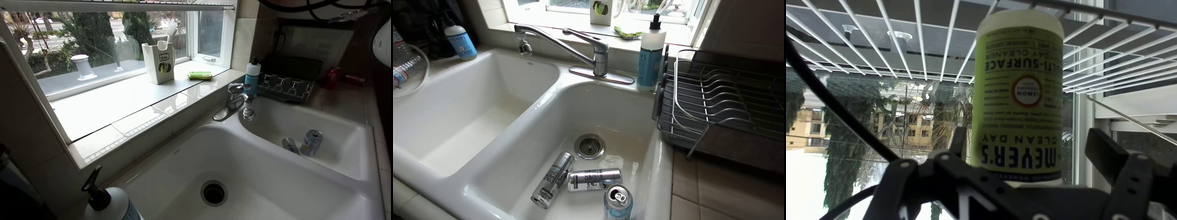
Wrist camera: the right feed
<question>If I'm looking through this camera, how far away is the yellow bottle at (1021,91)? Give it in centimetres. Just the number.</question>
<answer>14</answer>
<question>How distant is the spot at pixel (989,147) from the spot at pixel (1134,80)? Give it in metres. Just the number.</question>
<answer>0.30</answer>
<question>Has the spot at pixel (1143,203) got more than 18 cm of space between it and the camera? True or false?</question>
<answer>false</answer>
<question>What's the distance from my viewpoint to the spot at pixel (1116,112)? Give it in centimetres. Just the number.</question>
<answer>41</answer>
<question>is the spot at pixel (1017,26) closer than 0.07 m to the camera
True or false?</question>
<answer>false</answer>
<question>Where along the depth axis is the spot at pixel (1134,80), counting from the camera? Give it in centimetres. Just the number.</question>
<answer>34</answer>
